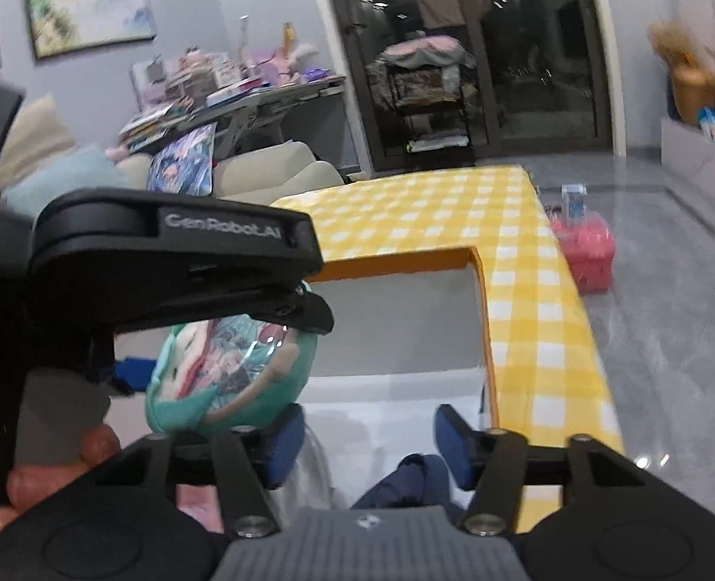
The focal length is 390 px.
depth separation the spot at column 238, row 493 to the spot at column 378, row 74: 86.4 inches.
the red basket located at column 590, row 259 depth value: 35.9 inches.
real distance the red basket located at column 590, row 259 to the spot at column 225, row 22: 103.8 inches.
depth to the spot at column 558, row 316: 13.4 inches.
the spot at column 344, row 211 distance to camera: 29.1 inches.
camera-to-spot at column 367, row 313 distance: 11.8 inches.
